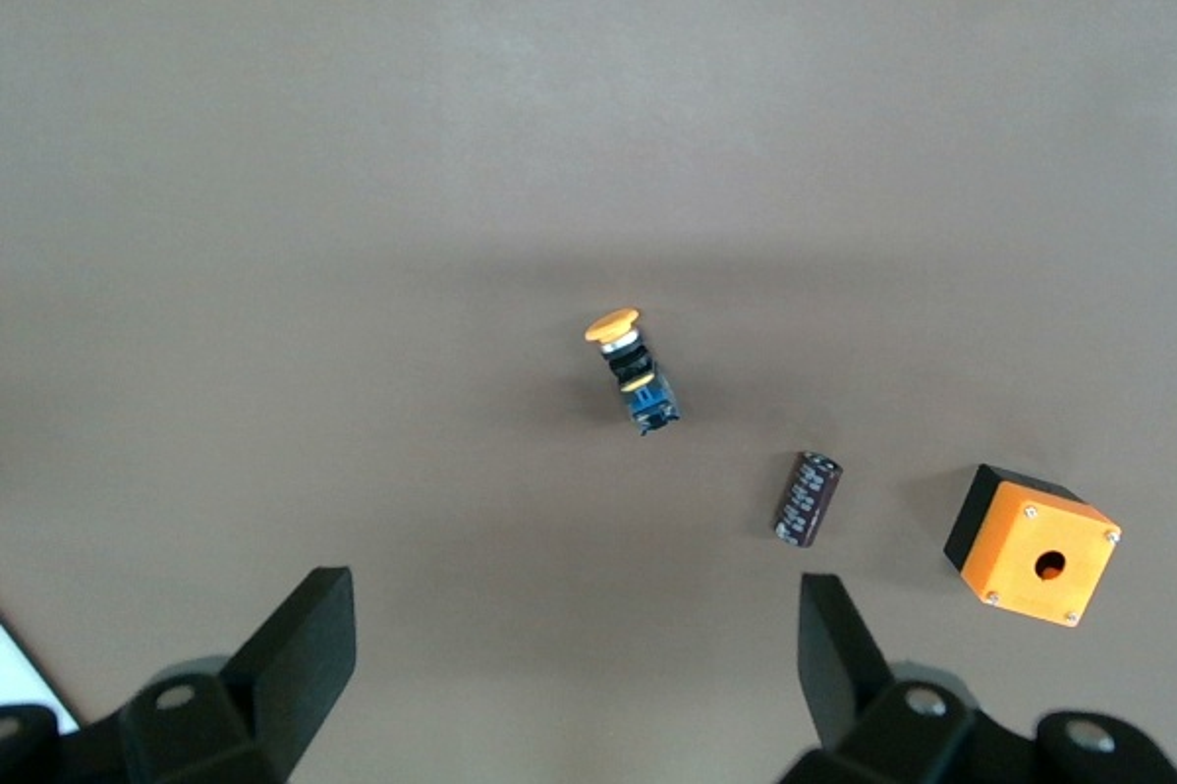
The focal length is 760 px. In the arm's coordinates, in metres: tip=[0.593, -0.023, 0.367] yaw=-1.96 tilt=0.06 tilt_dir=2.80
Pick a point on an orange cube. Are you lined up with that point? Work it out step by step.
Orange cube: pixel (1030, 549)
Spot straight below the gripper: (610, 311)
Error right in the picture ≈ 0.273 m
Error up in the picture ≈ -0.153 m
Picture right, in the arm's axes = (cos(yaw), sin(yaw)) = (cos(-1.96), sin(-1.96)) = (-0.379, -0.925)
Picture up, in the arm's axes = (-sin(yaw), cos(yaw)) = (0.925, -0.379)
Move = error right × picture right + error up × picture up = 0.273 × (-0.379, -0.925) + (-0.153) × (0.925, -0.379) = (-0.245, -0.195) m
New position = tip + move = (0.593, -0.023) + (-0.245, -0.195) = (0.348, -0.218) m
Distance to move = √((-0.245)² + (-0.195)²) = 0.313 m
Lined up (within 0.02 m)? 0.313 ≥ 0.02, so no
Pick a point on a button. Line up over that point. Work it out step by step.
Button: pixel (633, 372)
Spot straight below the gripper: (610, 311)
Error right in the picture ≈ 0.015 m
Error up in the picture ≈ -0.037 m
Picture right, in the arm's axes = (cos(yaw), sin(yaw)) = (cos(-1.96), sin(-1.96)) = (-0.379, -0.925)
Picture up, in the arm's axes = (-sin(yaw), cos(yaw)) = (0.925, -0.379)
Move = error right × picture right + error up × picture up = 0.015 × (-0.379, -0.925) + (-0.037) × (0.925, -0.379) = (-0.040, 0.000) m
New position = tip + move = (0.593, -0.023) + (-0.040, 0.000) = (0.553, -0.023) m
Distance to move = √((-0.040)² + 0.000²) = 0.040 m
Lined up to begin with (within 0.02 m)? 0.040 ≥ 0.02, so no
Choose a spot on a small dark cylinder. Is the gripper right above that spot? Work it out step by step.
Small dark cylinder: pixel (806, 498)
Spot straight below the gripper: (610, 311)
Error right in the picture ≈ 0.134 m
Error up in the picture ≈ -0.131 m
Picture right, in the arm's axes = (cos(yaw), sin(yaw)) = (cos(-1.96), sin(-1.96)) = (-0.379, -0.925)
Picture up, in the arm's axes = (-sin(yaw), cos(yaw)) = (0.925, -0.379)
Move = error right × picture right + error up × picture up = 0.134 × (-0.379, -0.925) + (-0.131) × (0.925, -0.379) = (-0.172, -0.074) m
New position = tip + move = (0.593, -0.023) + (-0.172, -0.074) = (0.421, -0.097) m
Distance to move = √((-0.172)² + (-0.074)²) = 0.187 m
Lined up (within 0.02 m)? 0.187 ≥ 0.02, so no
